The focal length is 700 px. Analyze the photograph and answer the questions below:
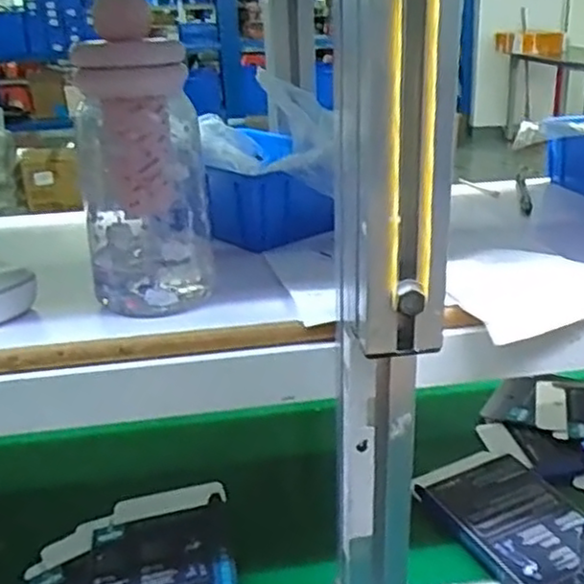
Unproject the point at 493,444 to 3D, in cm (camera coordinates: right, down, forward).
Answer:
(19.9, 15.0, 69.2)

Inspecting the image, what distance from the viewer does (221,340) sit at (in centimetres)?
43.7

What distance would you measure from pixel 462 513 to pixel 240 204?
0.312m

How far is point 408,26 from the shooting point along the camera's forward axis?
290 millimetres

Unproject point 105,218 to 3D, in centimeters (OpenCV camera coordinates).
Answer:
(-12.6, -5.0, 47.5)

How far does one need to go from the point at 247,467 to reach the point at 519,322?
1.290 ft

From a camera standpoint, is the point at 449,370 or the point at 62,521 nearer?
the point at 449,370

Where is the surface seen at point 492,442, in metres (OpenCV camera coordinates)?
(0.199, 0.150, 0.696)

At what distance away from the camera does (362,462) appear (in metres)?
0.425

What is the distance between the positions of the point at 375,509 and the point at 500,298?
0.155 meters

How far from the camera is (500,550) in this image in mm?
540

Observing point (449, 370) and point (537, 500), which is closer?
point (449, 370)

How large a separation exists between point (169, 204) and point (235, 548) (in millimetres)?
446

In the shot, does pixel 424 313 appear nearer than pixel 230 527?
Yes

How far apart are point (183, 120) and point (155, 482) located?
39.9 cm

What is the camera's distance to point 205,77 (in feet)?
2.139

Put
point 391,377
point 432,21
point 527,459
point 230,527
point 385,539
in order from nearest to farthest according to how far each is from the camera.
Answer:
point 432,21, point 391,377, point 385,539, point 527,459, point 230,527

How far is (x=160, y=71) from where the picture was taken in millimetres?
437

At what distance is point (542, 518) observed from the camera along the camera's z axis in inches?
22.36

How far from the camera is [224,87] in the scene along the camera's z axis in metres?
0.681

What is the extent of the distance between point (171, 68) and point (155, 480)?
0.427m

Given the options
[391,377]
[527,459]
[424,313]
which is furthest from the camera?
[527,459]

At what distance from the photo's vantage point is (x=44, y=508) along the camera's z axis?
0.670 metres
